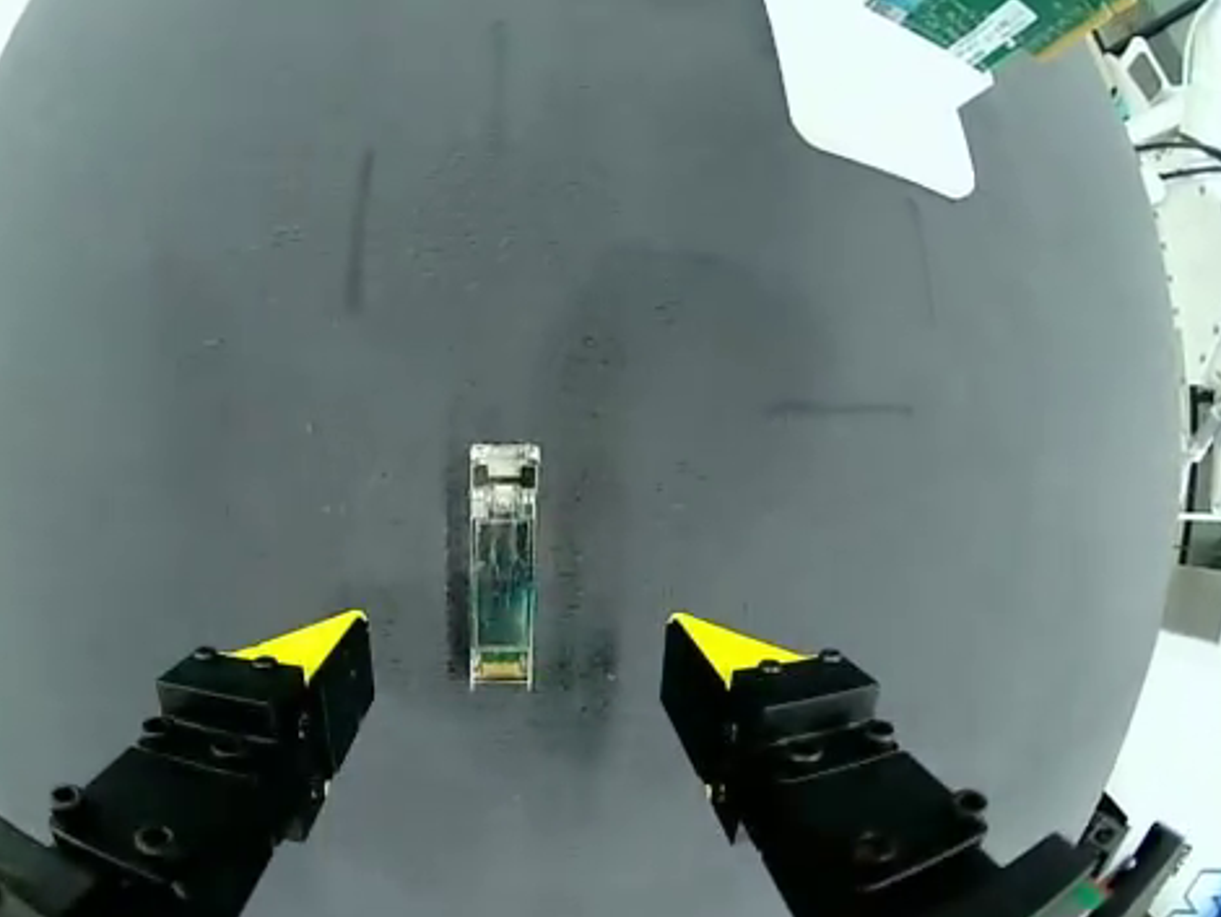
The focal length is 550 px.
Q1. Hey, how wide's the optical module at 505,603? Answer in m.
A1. 0.015 m.

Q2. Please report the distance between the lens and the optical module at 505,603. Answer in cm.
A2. 11.7 cm.

